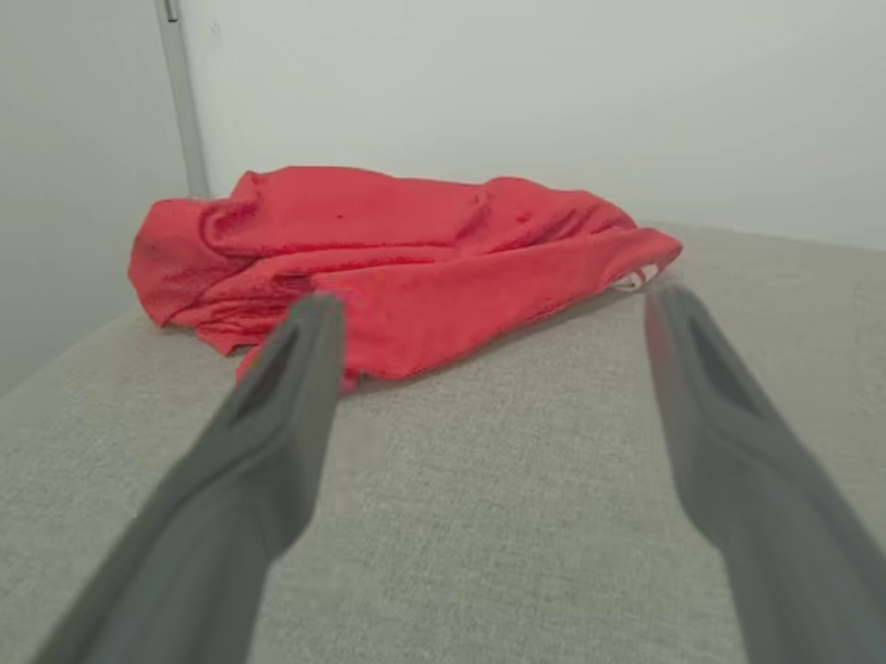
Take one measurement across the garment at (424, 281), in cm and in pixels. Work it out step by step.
Physical size ~ 24.3 cm
Endpoints: (129, 264), (599, 291)
Size in pixels = sqrt((599 - 129)**2 + (291 - 264)**2) = 471 px
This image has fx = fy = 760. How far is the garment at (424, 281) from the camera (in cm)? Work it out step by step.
Distance from the camera = focal length * physical size / size in pixels = 760 * 24.3 / 471 = 39.2 cm
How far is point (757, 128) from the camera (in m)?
0.687
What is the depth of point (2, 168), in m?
0.623
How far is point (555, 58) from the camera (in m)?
0.710
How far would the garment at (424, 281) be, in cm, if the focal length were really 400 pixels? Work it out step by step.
Distance from the camera = focal length * physical size / size in pixels = 400 * 24.3 / 471 = 20.6 cm
